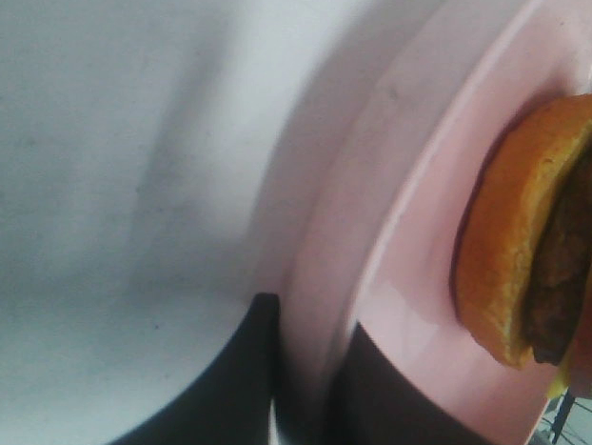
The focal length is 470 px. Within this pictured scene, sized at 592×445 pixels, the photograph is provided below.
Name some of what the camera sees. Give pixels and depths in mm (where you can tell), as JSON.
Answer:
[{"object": "burger", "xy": [534, 242], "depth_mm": 142}, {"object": "pink plate", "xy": [374, 232]}]

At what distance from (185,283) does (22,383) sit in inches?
1.56

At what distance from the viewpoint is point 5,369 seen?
9.9 cm

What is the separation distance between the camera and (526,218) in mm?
140

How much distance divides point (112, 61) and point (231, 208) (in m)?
0.045

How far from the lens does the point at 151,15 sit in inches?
3.83

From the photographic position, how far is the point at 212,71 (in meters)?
0.109

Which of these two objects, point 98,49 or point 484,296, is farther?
point 484,296

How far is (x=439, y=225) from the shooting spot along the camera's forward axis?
15.0 cm

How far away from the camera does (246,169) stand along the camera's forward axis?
12.3 centimetres

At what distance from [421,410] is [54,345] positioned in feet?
0.256

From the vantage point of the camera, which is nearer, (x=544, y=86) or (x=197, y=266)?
(x=197, y=266)

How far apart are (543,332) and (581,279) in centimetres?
1.9

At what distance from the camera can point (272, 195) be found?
13.1 cm

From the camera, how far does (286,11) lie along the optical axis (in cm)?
11.6

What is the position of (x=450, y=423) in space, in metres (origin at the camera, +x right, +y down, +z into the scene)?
(0.022, 0.029, 0.070)

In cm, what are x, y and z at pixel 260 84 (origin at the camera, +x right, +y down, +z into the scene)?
(-0.9, -3.4, 11.8)
